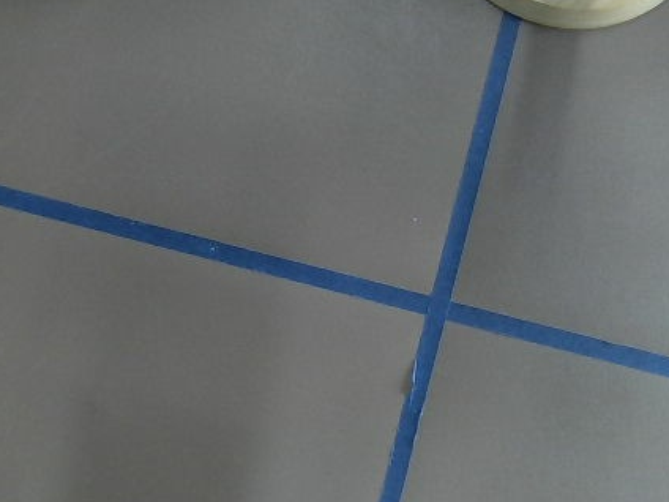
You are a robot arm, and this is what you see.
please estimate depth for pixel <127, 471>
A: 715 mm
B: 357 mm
B
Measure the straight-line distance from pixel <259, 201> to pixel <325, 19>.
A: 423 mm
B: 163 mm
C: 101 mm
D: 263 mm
C
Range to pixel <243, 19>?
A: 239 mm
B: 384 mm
B
